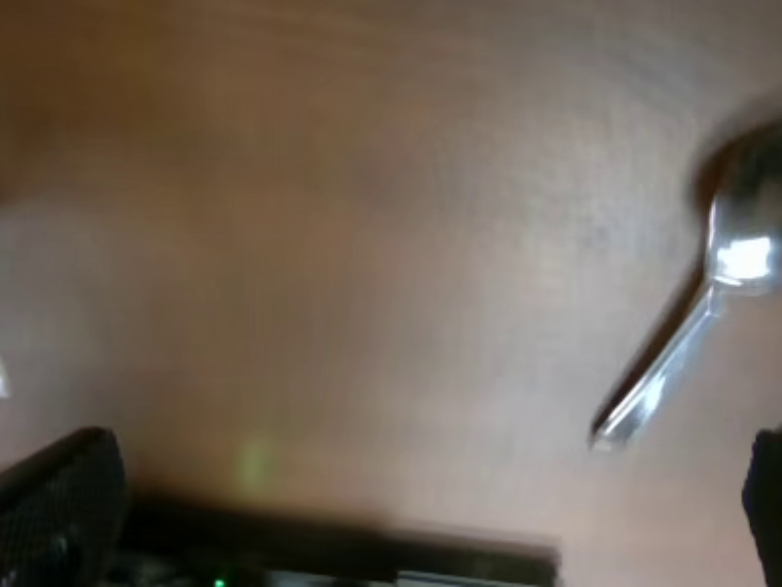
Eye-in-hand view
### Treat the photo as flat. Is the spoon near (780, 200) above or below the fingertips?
Above.

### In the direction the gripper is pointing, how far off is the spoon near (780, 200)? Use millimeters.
121 mm.

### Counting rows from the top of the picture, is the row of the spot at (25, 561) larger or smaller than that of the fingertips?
Larger.

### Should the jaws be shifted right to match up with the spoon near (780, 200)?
Yes.

